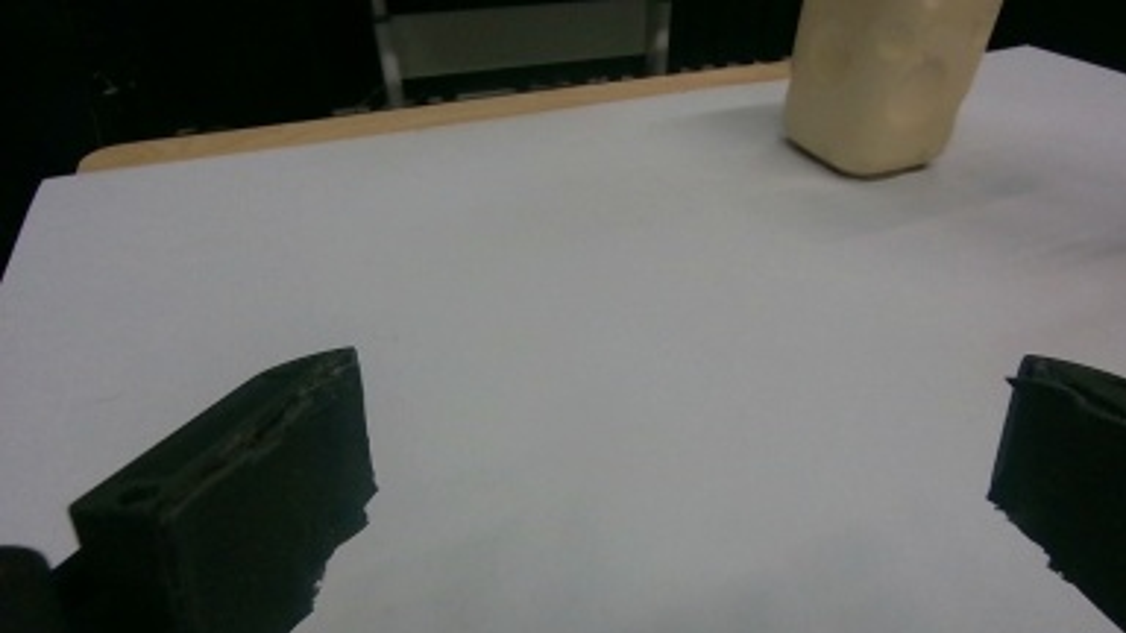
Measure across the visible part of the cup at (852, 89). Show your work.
True size ≈ 9.9 cm
Opposite edges: (790, 89), (969, 89)
Size in pixels = 969 − 790 = 179 px
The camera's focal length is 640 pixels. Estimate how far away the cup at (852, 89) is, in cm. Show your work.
Distance = focal length × true size ÷ size in pixels = 640 × 9.9 ÷ 179 = 35.4 cm
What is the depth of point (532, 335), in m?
0.254
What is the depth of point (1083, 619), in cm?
17.1
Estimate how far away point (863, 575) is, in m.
0.179
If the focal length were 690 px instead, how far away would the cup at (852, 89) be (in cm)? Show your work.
Distance = focal length × true size ÷ size in pixels = 690 × 9.9 ÷ 179 = 38.2 cm
